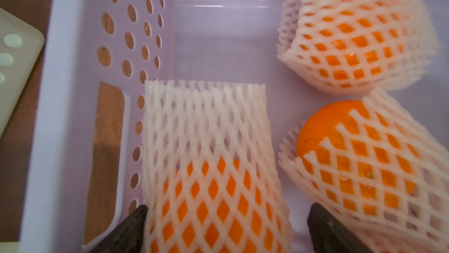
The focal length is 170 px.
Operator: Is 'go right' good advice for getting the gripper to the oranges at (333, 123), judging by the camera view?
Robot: Yes.
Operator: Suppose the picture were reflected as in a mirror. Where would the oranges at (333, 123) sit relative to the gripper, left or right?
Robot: Left.
